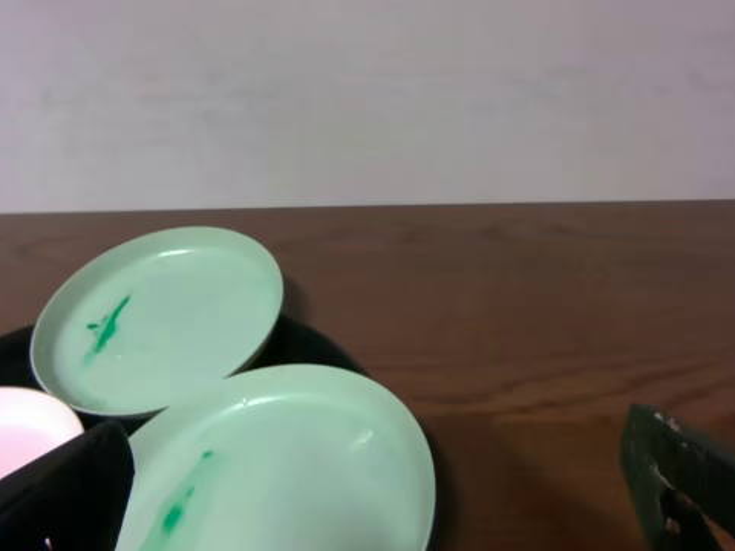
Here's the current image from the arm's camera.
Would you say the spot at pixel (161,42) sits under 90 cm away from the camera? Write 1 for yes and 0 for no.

1

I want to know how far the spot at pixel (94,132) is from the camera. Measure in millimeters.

Approx. 587 mm

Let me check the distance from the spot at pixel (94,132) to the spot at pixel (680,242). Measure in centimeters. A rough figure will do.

Approx. 66 cm

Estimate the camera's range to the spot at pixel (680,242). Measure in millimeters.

Approx. 500 mm

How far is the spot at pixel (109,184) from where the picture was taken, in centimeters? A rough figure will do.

Approx. 62 cm

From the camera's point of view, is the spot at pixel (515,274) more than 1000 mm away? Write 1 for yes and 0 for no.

0

